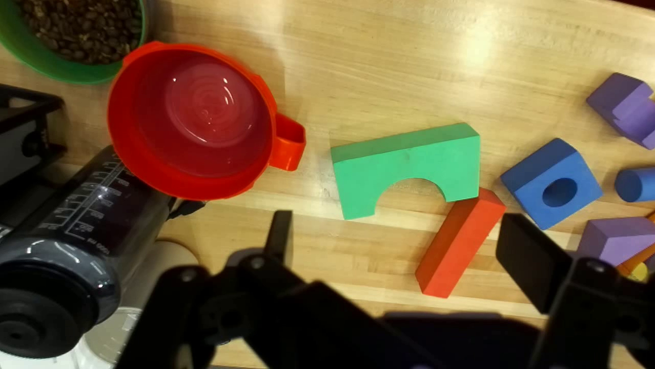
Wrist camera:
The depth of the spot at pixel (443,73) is 38.5 centimeters.
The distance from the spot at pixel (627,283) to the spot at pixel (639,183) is 41.0 centimeters.
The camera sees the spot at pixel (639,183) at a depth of 42.7 centimeters.
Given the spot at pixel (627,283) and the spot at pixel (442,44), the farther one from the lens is the spot at pixel (442,44).
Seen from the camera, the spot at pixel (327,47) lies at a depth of 36.5 centimeters.
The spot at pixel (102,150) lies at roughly 38.5 centimeters from the camera.
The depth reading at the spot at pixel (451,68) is 38.3 centimeters.
